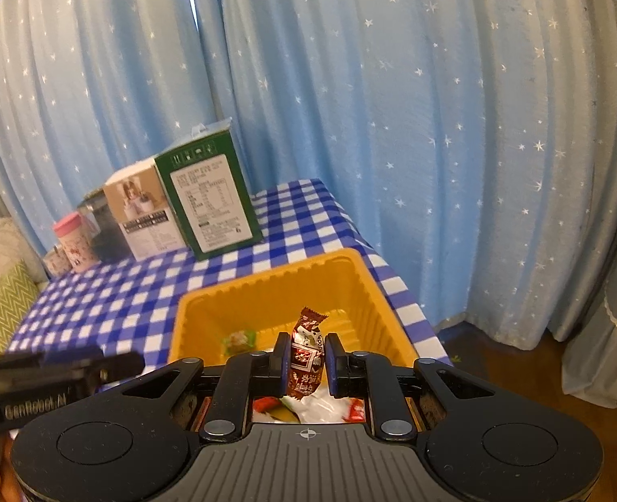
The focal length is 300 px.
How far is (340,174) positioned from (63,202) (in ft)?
3.413

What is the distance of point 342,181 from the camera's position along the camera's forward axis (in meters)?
0.803

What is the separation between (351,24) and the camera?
0.554 metres

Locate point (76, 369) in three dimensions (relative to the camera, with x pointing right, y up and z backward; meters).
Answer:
(-0.126, -0.062, -0.118)

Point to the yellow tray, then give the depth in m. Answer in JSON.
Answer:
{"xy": [382, 312], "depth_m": 0.257}

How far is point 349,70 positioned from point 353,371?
71.3cm

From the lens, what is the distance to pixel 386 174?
777 mm

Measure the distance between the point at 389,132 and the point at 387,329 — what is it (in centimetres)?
60.5

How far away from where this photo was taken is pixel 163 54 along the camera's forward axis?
543 millimetres

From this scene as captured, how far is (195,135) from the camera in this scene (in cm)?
46.0

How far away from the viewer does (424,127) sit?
67.6 centimetres

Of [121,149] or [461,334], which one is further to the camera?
[461,334]

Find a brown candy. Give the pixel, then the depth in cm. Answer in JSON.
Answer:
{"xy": [306, 363], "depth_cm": 12.2}

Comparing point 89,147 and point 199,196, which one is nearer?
point 199,196

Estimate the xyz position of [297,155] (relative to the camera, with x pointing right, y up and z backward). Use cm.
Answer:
(-2.9, 24.8, -76.0)

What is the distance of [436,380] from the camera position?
0.240ft

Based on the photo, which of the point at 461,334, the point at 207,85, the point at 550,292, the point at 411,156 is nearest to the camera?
the point at 207,85

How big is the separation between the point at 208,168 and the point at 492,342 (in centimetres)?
119.9

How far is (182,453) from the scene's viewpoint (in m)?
0.044
